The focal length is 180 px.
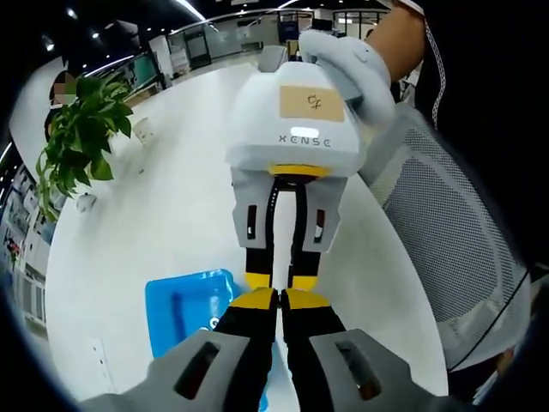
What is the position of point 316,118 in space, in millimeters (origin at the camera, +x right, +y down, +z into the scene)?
(15, -33, 61)

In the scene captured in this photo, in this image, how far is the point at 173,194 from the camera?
321 millimetres

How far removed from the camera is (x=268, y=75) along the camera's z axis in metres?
0.065

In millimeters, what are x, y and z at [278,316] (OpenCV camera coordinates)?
(0, 132, 191)

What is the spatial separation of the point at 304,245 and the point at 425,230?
0.776 feet

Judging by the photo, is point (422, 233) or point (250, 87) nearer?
point (250, 87)

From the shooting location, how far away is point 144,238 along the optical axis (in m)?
0.267

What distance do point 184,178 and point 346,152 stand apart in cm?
36.0

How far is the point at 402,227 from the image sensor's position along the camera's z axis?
0.265 m

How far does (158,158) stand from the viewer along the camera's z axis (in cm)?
40.7

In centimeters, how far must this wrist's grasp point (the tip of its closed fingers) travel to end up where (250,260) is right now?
3.9

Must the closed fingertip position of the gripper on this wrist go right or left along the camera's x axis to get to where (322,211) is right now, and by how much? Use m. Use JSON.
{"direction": "right", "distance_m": 0.030}

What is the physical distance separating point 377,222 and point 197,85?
3.783 feet

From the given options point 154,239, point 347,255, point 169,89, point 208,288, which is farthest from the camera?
point 169,89

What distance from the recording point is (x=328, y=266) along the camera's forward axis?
222 mm

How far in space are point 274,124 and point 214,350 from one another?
8.8cm

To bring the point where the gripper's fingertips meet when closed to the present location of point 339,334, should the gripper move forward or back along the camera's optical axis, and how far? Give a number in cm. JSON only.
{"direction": "back", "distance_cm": 6.1}

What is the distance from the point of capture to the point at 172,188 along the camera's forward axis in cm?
33.1

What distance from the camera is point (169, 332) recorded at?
0.525ft

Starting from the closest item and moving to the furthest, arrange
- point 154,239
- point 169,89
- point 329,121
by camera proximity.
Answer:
point 329,121 → point 154,239 → point 169,89

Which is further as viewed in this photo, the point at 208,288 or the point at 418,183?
the point at 418,183

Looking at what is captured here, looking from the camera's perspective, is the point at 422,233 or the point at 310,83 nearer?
the point at 310,83

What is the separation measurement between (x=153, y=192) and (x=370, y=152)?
0.445 m

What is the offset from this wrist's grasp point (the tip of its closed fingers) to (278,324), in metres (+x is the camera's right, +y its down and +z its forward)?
(-0.003, 0.082, 0.068)

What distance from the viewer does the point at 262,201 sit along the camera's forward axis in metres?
0.135

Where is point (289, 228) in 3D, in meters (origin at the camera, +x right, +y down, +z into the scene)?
(0.017, 0.031, 0.259)

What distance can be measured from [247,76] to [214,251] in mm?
926
